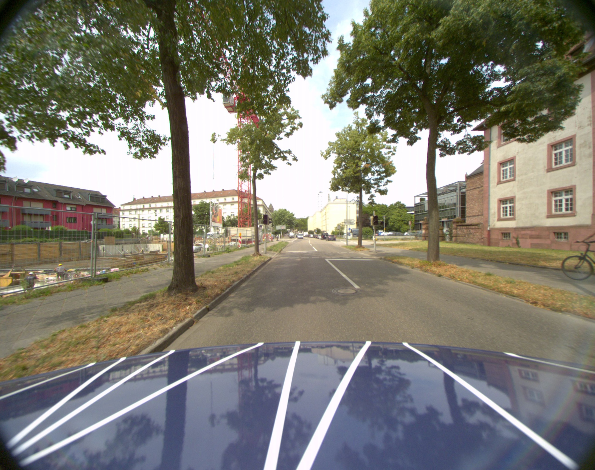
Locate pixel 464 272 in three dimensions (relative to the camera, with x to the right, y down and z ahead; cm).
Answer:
(607, 128, 765)

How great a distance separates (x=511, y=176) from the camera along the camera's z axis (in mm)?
17898

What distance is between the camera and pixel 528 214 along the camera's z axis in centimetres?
1650

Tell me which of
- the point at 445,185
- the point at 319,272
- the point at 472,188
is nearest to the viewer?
the point at 319,272

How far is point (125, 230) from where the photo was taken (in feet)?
23.0

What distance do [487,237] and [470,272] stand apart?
17165 millimetres

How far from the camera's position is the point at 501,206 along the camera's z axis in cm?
1879

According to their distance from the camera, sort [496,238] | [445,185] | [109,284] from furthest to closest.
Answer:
1. [445,185]
2. [496,238]
3. [109,284]

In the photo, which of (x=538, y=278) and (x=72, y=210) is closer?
(x=538, y=278)

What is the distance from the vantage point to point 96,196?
52903 millimetres

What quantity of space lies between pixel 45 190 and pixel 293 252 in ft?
205

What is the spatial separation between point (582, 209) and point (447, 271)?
13.9 meters

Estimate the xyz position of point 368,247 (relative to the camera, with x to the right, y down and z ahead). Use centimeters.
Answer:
(718, 101, 2137)

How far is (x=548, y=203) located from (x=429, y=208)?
13803mm

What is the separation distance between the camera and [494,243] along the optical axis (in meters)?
19.3

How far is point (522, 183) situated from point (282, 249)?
69.5 ft

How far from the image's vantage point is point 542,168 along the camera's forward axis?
15.5m

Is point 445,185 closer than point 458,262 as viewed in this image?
No

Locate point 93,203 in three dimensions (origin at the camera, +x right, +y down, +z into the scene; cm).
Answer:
(-5078, -839, 5172)

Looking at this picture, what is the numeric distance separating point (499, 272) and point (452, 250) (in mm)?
7597

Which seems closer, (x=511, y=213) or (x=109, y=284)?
(x=109, y=284)

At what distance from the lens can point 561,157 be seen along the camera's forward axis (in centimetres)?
1439

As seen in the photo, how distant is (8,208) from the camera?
38035mm
